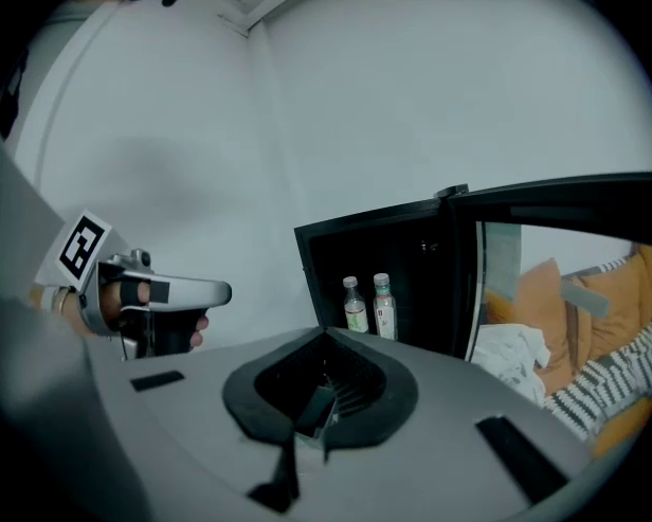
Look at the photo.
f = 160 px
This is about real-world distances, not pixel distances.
As the crow flies, the point at [213, 326] to the point at [327, 303] is 43.2cm.
The estimated depth of the point at [205, 185] from the camera is 49.1cm.
Taking the point at [213, 326] as the reference, the point at [261, 306] is farther away by 19.0cm.
The depth at the point at [327, 303] is 44.4cm.
Of the point at [325, 323] and the point at [324, 136], the lower depth value goes to the point at [325, 323].
Relative to the camera, the point at [309, 252] sits at a depth of 40.0cm.
distance from the point at [324, 136] to the point at [261, 306] is roughly 81.7cm
The Euclidean distance from the point at [205, 185] to the point at [309, 252] measures 50.3cm.
